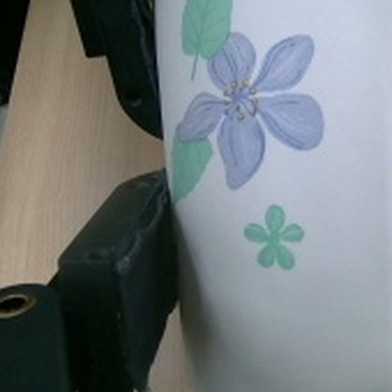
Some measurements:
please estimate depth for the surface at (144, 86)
4.1 inches from the camera.
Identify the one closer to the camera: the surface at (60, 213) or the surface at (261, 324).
The surface at (261, 324) sits closer.
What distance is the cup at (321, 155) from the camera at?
The cup at (321, 155) sits about 2.4 inches away.
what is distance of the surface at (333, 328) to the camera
It's about 2.5 inches away.
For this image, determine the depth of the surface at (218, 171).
About 2.7 inches.
